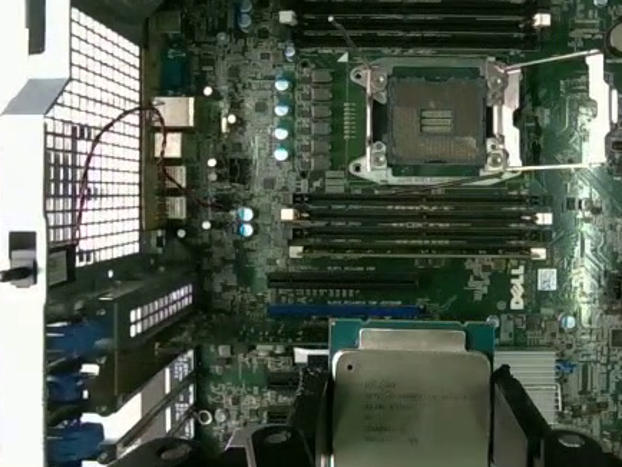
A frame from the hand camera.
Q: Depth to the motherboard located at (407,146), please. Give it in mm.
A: 341 millimeters
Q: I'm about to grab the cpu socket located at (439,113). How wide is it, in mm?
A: 86 millimeters
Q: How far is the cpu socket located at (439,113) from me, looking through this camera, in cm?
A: 34.1 centimeters
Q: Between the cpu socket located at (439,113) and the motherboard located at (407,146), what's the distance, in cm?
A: 2.7 centimeters
